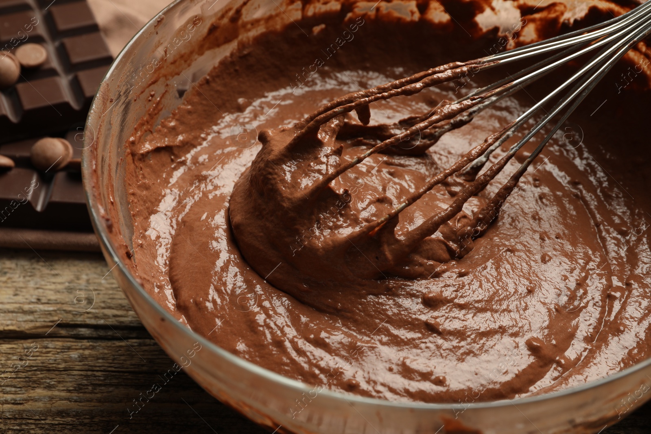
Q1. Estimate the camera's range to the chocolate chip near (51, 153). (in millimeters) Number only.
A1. 273

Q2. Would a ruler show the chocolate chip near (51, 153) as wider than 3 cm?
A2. No.

